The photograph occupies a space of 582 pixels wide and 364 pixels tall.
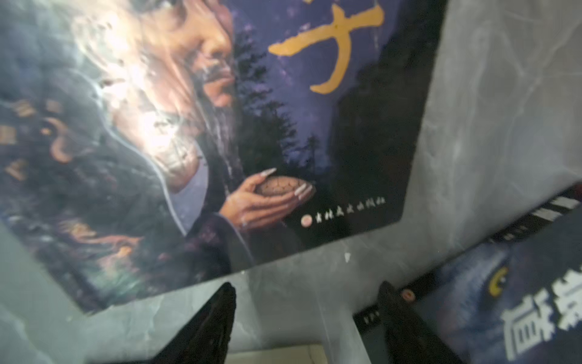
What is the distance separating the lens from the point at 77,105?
0.203 ft

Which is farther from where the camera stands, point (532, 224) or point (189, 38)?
point (532, 224)

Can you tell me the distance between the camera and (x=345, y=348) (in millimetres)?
140

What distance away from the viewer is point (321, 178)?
9.0 cm

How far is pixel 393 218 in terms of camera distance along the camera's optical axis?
122mm

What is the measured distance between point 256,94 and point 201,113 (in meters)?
0.02

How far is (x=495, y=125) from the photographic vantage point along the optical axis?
130 millimetres

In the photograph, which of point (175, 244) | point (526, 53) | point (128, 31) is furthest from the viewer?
point (526, 53)

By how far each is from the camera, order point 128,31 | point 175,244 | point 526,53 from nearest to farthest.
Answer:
1. point 128,31
2. point 175,244
3. point 526,53

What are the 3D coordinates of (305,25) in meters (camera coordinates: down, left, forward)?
(-0.048, 0.000, 0.069)

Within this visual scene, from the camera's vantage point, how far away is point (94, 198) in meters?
0.07

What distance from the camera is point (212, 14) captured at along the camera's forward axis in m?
0.06

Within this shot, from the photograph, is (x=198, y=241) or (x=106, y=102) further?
(x=198, y=241)

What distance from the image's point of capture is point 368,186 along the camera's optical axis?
10.1 cm

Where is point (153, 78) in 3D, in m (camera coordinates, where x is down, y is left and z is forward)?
(-0.029, 0.048, 0.065)

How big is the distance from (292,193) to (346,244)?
0.185ft

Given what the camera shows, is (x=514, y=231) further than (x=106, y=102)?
Yes

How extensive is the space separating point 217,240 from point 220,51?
0.221 ft

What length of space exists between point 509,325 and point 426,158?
0.14m

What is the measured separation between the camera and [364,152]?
0.09 m

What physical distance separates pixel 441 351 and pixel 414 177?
8.5 cm

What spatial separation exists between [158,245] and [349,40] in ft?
0.34

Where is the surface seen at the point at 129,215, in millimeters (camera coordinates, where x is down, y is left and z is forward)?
(14, 64, 75)
